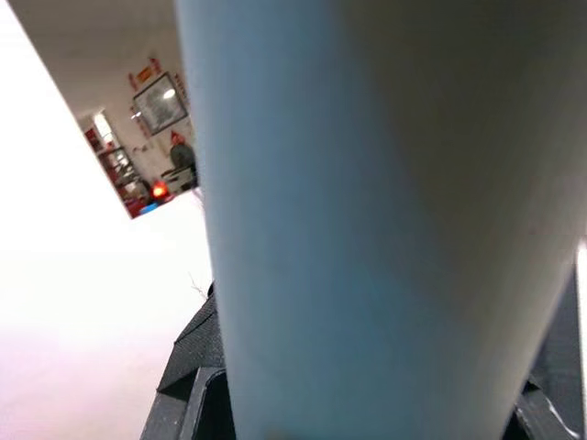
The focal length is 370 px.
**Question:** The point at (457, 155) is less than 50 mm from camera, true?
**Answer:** Yes.

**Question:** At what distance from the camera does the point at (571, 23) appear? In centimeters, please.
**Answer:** Around 3.4 cm.

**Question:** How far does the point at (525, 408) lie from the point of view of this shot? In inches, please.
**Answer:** Around 2.5 in.

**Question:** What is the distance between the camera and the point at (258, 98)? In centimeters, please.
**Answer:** Around 3.4 cm.

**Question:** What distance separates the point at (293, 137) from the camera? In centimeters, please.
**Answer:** Around 3.4 cm.

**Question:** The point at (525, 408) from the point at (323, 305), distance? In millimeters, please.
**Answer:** Around 49 mm.

